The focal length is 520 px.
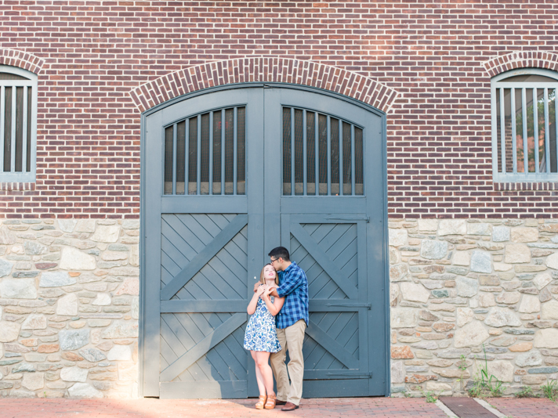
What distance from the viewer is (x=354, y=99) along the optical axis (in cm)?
671

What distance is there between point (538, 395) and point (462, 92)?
3.89m

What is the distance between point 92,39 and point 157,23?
0.85 m

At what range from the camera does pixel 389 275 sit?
21.4 ft

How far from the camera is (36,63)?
6.56 metres

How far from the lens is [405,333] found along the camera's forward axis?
21.1ft

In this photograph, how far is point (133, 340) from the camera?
6.32 m

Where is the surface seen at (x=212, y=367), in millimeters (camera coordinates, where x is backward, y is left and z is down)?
(-6437, 819, 1962)

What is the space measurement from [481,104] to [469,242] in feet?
5.88

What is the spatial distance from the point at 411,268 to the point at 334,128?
2.04m

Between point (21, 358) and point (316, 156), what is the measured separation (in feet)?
14.3

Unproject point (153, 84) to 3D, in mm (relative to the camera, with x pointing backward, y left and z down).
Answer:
(-6596, 1595, -1575)

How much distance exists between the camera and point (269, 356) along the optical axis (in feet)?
19.4

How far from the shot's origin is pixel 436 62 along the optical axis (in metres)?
6.77

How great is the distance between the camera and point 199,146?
667 centimetres

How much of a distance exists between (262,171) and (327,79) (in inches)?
57.2

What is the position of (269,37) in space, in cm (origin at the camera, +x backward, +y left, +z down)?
(-671, 12, -222)

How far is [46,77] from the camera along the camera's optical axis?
258 inches
